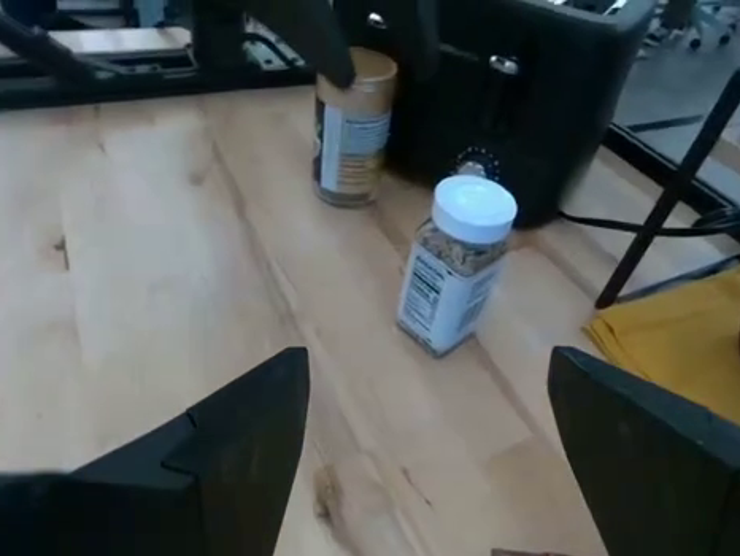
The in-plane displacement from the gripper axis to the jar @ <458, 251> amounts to 1.1 inches to the right and 0.9 inches down.
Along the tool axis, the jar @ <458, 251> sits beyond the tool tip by 6.5 inches.
